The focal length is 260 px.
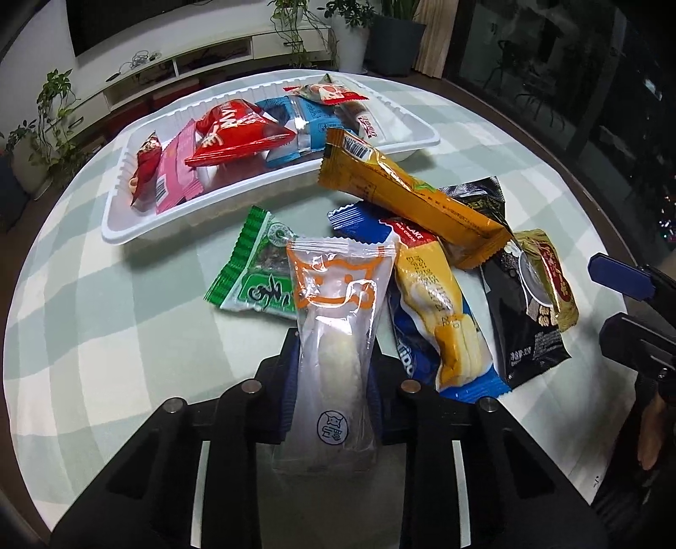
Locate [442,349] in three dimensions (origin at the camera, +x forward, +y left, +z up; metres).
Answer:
(0.104, -0.050, -0.034)

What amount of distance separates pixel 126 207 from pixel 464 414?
0.238 meters

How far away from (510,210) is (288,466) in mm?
248

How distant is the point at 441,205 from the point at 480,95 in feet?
8.465

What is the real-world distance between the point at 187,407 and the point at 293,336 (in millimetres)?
56

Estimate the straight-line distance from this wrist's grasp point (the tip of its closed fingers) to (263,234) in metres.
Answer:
0.068

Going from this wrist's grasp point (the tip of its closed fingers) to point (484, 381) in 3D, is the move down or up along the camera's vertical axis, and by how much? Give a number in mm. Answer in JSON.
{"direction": "down", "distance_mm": 20}

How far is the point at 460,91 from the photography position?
1708 mm

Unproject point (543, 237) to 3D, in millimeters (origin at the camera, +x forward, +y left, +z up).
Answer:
(158, -173, 27)

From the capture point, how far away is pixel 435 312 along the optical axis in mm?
109

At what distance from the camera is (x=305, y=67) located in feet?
4.404

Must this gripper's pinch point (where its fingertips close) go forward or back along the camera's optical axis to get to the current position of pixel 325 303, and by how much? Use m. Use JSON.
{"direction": "back", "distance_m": 0.020}

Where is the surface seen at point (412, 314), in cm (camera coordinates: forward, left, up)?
(11.4, -3.8, -2.0)

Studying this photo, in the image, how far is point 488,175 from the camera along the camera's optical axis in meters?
0.216

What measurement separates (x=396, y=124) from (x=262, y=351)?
0.697 feet

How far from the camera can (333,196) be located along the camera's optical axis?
7.15 inches

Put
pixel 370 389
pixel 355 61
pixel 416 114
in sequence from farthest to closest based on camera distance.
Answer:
pixel 355 61
pixel 416 114
pixel 370 389

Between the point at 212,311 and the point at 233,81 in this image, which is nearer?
the point at 212,311

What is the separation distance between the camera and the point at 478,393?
0.103 meters

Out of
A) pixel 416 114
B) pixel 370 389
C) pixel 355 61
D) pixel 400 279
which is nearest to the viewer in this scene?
pixel 370 389

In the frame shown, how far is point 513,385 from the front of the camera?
0.361 feet

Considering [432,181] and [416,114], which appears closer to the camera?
[432,181]

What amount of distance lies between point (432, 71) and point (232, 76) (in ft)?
5.615

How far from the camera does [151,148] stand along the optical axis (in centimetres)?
15.9

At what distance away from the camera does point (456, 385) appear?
4.04 inches

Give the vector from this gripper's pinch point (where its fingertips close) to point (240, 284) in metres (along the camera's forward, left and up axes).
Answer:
(0.002, 0.047, 0.028)

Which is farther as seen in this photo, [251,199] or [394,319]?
[251,199]
